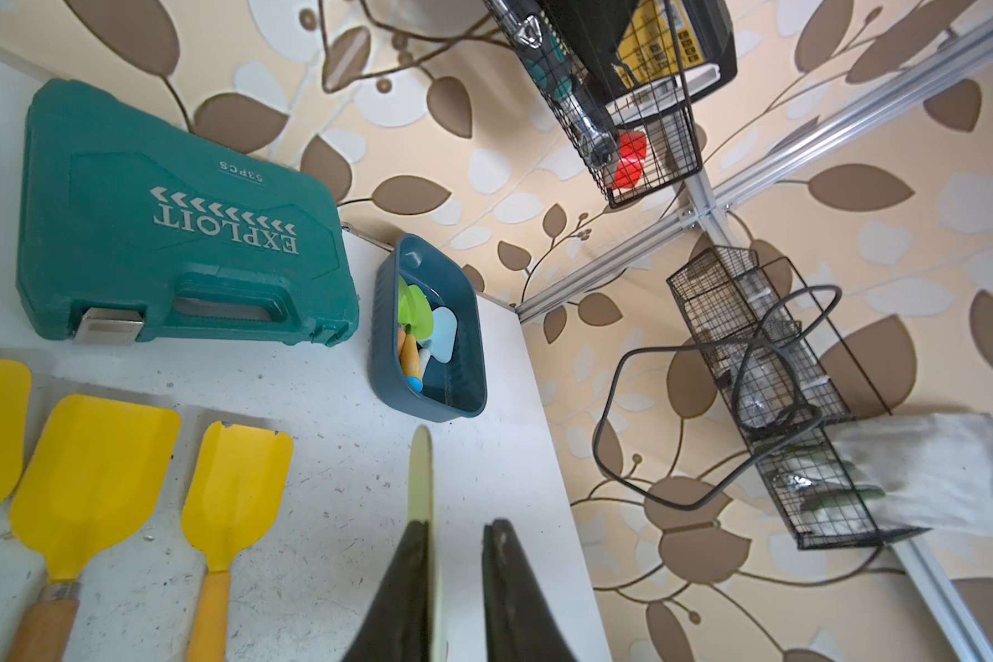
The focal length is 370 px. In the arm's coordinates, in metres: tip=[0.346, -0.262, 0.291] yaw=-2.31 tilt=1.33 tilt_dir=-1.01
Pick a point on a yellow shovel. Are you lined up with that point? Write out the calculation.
Yellow shovel: pixel (246, 455)
Where the gripper would land if lowered vertically: (136, 631)
Error right in the image: about 0.017 m
Error up in the image: about 0.109 m
Image right, in the arm's axes = (cos(yaw), sin(yaw)) = (cos(-2.31), sin(-2.31)) = (-0.674, -0.739)
Image up, in the arm's axes = (-sin(yaw), cos(yaw)) = (0.739, -0.674)
Move = error right * image right + error up * image up = 0.017 * (-0.674, -0.739) + 0.109 * (0.739, -0.674) = (0.069, -0.086) m
Goal = tip + move = (0.346, -0.262) + (0.069, -0.086) = (0.415, -0.348) m
Length of the move = sqrt(0.069^2 + (-0.086)^2) = 0.110 m
Lined up (within 0.02 m)? 0.110 >= 0.02, so no
